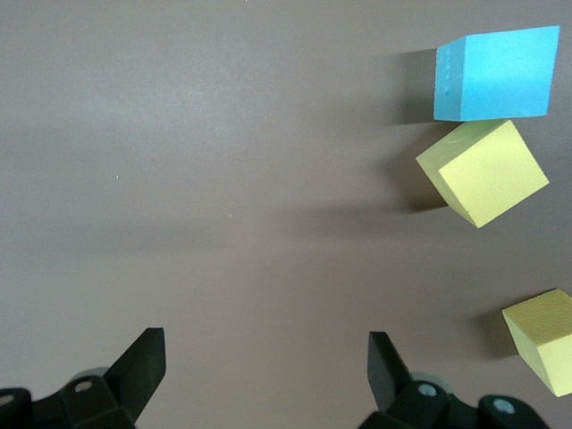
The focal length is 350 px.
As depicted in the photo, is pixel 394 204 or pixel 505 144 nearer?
pixel 505 144

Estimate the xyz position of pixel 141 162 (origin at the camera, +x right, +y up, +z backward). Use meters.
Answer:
(-0.145, 0.055, -0.340)

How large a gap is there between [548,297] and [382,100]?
0.26 metres

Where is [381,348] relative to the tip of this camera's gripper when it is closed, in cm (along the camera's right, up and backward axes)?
(4.6, 1.3, 3.2)

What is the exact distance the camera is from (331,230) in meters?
0.35

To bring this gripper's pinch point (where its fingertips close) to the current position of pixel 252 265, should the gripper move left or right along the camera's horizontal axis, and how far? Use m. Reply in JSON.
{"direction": "left", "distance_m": 0.028}

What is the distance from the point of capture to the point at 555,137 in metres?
0.31

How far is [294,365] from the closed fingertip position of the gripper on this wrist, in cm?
25.9

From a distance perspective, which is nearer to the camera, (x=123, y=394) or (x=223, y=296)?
(x=123, y=394)

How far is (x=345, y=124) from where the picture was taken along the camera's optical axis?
318mm

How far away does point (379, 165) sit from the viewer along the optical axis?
0.33 metres

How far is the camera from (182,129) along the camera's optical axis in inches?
12.90

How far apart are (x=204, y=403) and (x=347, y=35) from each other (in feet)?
1.43

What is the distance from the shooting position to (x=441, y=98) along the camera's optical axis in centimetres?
28.9

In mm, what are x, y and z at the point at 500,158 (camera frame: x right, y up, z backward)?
(158, 45, -256)

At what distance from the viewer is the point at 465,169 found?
261 millimetres

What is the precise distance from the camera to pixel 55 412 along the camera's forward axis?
0.10 metres

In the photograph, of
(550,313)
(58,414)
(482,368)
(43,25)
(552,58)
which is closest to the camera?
(58,414)

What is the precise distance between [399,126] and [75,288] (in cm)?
38.5

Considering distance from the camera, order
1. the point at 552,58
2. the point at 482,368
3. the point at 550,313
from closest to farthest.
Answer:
the point at 552,58, the point at 550,313, the point at 482,368

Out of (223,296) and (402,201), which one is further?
(223,296)

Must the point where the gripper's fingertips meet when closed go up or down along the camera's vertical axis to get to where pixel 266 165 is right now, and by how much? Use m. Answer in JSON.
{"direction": "up", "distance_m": 0.113}

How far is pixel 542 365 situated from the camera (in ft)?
1.04

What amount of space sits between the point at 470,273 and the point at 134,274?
0.36m

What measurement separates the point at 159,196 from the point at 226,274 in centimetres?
10.7

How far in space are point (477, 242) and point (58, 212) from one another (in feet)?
1.42

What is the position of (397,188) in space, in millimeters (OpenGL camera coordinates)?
(104, 29, -332)
